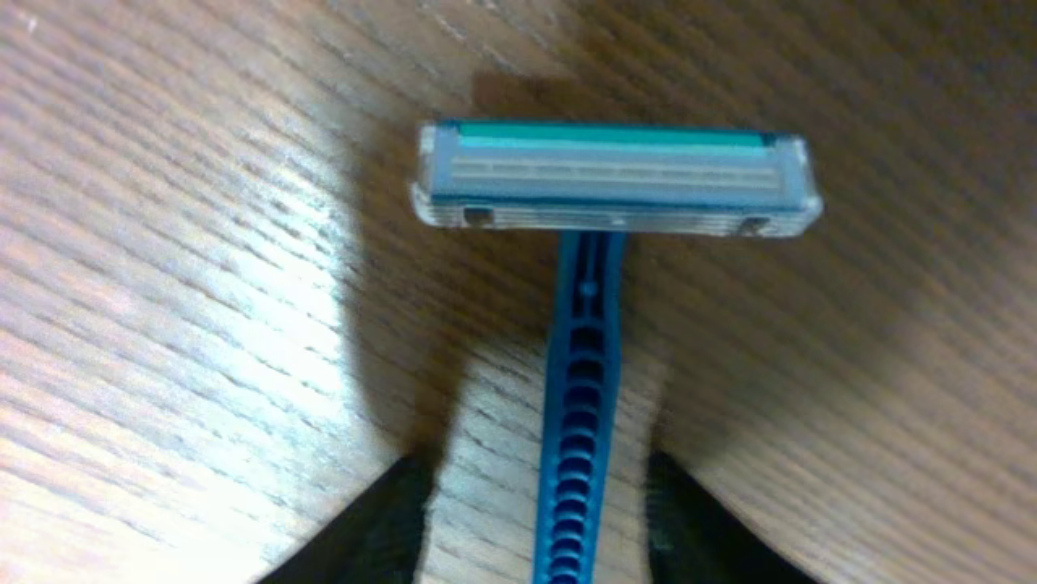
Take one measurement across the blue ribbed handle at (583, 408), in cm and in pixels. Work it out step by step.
True span ≈ 1.1 cm
Endpoints: (544, 406), (613, 410)
Apparent span = √((613 - 544)² + (410 - 406)²) = 69 px
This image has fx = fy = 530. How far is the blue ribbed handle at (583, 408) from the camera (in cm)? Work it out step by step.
Depth = focal length · true span / apparent span = 530 · 1.1 / 69 = 8.4 cm
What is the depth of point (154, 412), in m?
0.089
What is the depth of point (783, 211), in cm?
5.8
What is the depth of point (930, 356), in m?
0.088
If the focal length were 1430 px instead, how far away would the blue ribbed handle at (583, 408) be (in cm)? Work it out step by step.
Depth = focal length · true span / apparent span = 1430 · 1.1 / 69 = 22.8 cm
